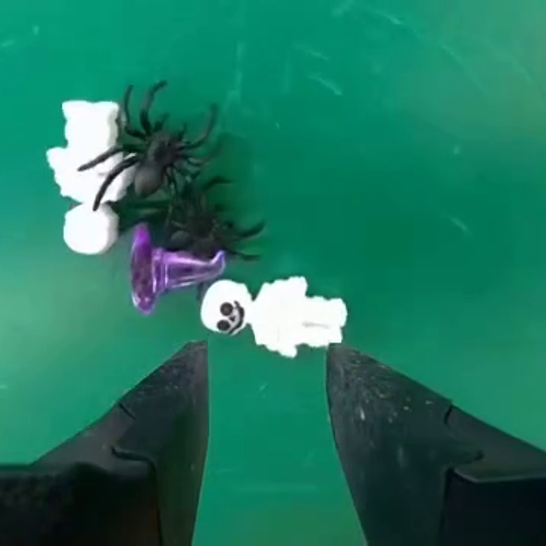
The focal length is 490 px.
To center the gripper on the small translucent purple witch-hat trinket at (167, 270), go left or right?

left

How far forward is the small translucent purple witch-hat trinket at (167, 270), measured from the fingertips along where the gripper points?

20 millimetres

